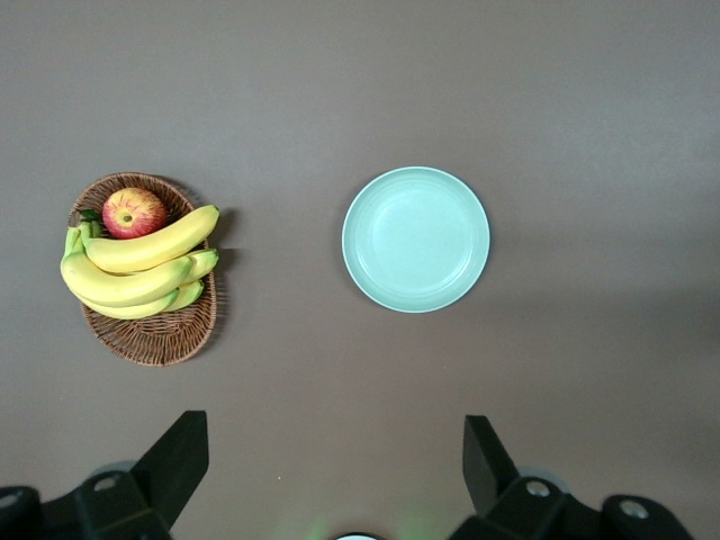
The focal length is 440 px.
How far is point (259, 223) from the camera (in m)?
0.624
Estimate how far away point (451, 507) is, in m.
0.695
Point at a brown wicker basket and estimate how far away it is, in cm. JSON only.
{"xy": [161, 340], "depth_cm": 65.6}
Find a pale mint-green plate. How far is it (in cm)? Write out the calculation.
Pixel: (416, 230)
Opposite edges: (342, 239), (488, 239)
Apparent size = 488 − 342 = 146 px
Real size ≈ 19.8 cm
Distance from the camera = focal length × real size ÷ apparent size = 440 × 19.8 ÷ 146 = 59.7 cm
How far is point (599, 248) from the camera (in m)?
0.600
